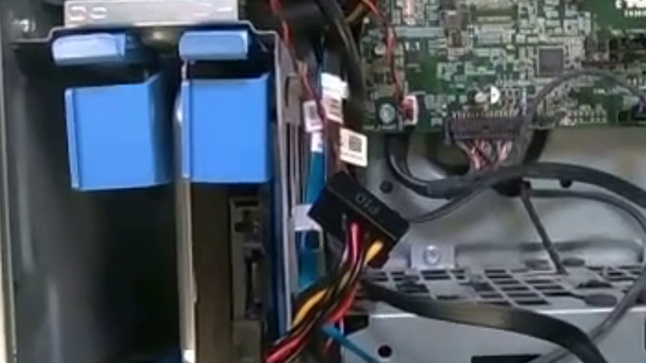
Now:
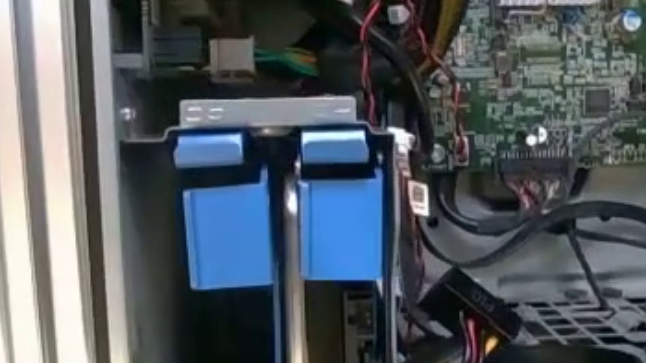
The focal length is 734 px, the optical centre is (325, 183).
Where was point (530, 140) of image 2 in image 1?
[481, 100]
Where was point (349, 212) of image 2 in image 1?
[232, 111]
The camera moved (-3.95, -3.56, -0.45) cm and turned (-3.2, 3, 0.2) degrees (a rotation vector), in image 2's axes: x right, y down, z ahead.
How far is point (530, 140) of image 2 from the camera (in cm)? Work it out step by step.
Match in image 1: (481, 100)
Lens distortion: small
Corrected for the turn = (481, 100) rotated by (3.2, -3, -0.2) degrees = (442, 59)
Parallax in x = 442 - 530 = -88 px
Pixels from centre = 442 - 325 = 117 px
Depth = (focal length * move right - pixels from centre * move ahead) / parallax = (734 * (-3.95) - 117 * (-0.45)) / (-88) = (-2899.3 - (-52.65)) / (-88) = -2846.65 / (-88) = 32.3 cm
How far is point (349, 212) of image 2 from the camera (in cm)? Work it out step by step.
Match in image 1: (232, 111)
Lens distortion: small
Corrected for the turn = (232, 111) rotated by (3.2, -3, -0.2) degrees = (192, 69)
Parallax in x = 192 - 349 = -157 px
Pixels from centre = 192 - 325 = -133 px
Depth = (focal length * move right - pixels from centre * move ahead) / parallax = (734 * (-3.95) - (-133) * (-0.45)) / (-157) = (-2899.3 - 59.85) / (-157) = -2959.15 / (-157) = 18.8 cm
